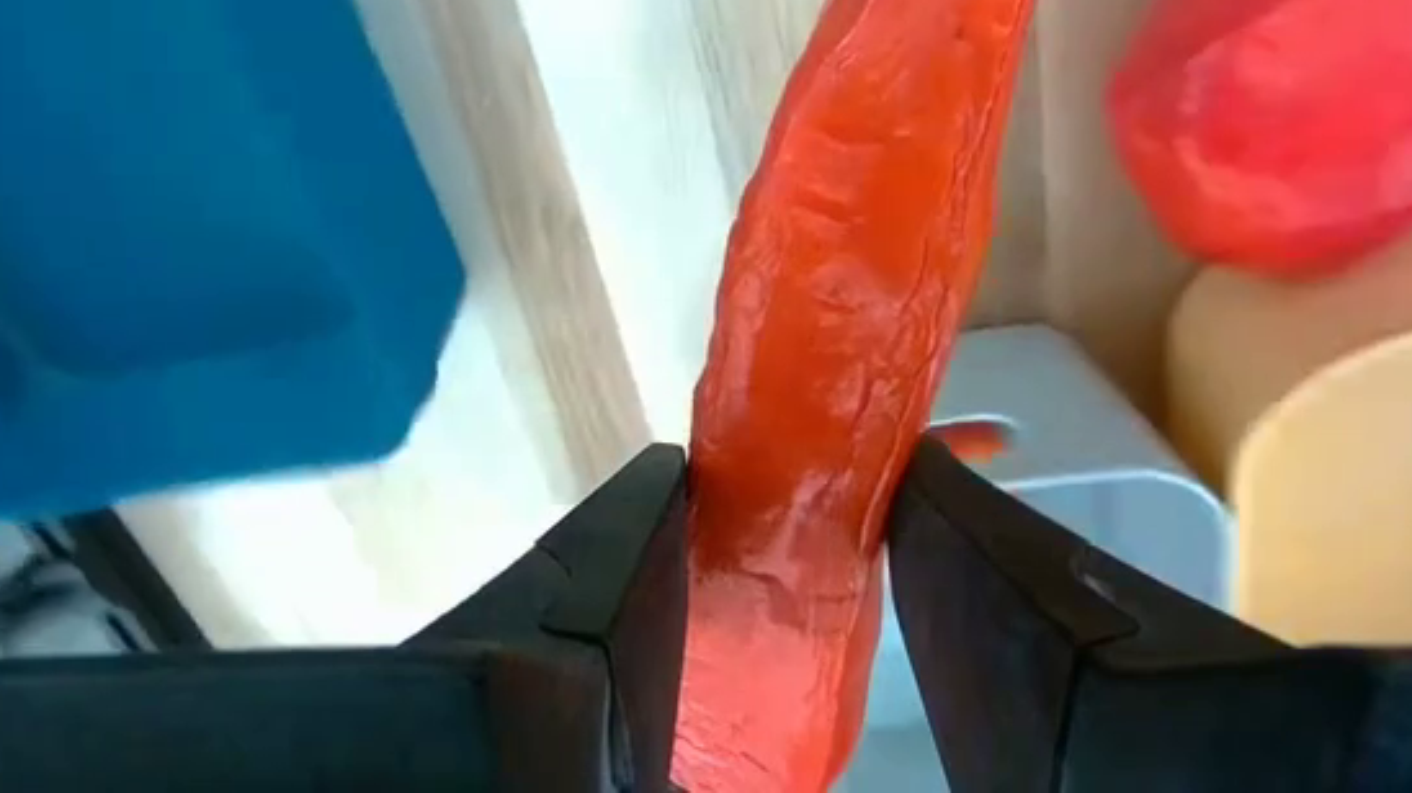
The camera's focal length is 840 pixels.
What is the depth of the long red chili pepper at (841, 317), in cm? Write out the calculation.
True size: about 2.6 cm
Edge pixels: (723, 287), (950, 346)
Apparent size = sqrt((950 - 723)^2 + (346 - 287)^2) = 235 px
Distance from the camera = focal length * true size / apparent size = 840 * 2.6 / 235 = 9.3 cm
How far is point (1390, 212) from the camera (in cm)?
17.1
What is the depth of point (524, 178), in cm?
24.7
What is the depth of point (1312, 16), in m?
0.161
